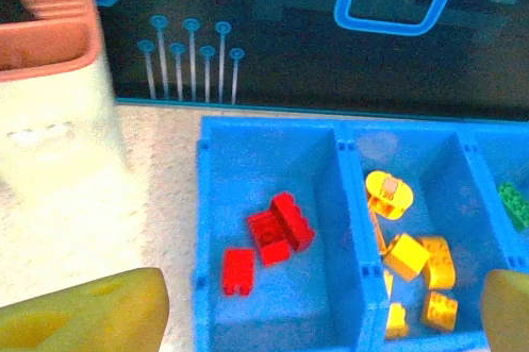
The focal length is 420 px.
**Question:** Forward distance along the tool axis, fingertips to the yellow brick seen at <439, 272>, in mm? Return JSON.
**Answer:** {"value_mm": 291}

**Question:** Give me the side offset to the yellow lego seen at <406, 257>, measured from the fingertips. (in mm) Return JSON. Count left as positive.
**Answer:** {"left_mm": -94}

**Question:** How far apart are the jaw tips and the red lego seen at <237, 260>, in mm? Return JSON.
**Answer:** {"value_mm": 357}

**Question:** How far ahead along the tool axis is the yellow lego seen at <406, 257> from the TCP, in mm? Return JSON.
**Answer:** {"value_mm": 290}

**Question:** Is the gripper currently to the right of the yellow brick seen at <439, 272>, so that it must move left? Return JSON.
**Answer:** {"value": false}

